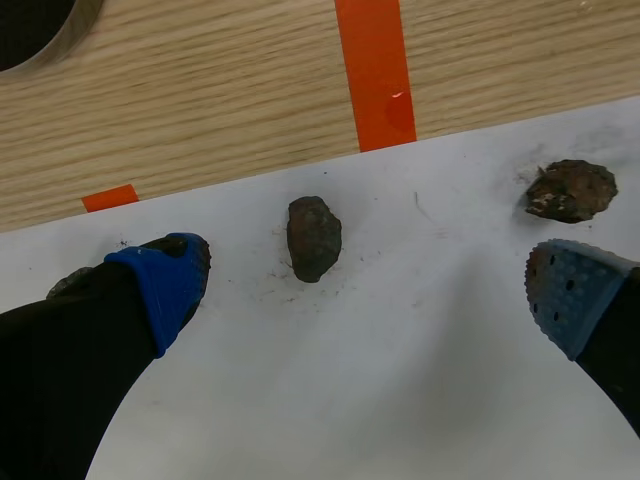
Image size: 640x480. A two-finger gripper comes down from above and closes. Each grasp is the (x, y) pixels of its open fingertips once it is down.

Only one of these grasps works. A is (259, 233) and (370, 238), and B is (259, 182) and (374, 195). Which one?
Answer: A

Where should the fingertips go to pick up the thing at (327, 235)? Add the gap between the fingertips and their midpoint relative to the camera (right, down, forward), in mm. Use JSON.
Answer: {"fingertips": [[260, 236], [371, 234]], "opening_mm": 40, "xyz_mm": [-3, -4, 143]}

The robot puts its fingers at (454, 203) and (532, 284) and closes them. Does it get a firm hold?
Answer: No

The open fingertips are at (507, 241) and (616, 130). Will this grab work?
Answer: Yes

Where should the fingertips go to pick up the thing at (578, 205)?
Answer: [[517, 243], [608, 130]]

